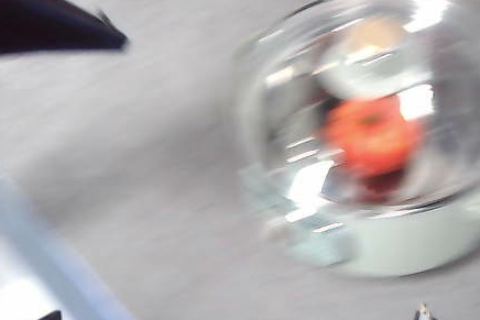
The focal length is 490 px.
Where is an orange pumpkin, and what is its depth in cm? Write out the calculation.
Location: (378, 141)
Endpoints: (344, 155), (401, 114)
Apparent size = sqrt((401 - 344)^2 + (155 - 114)^2) = 70 px
Physical size ≈ 6.1 cm
Depth = focal length * physical size / apparent size = 490 * 6.1 / 70 = 42.7 cm
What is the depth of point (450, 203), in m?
0.366
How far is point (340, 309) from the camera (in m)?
0.480
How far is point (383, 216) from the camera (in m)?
0.370
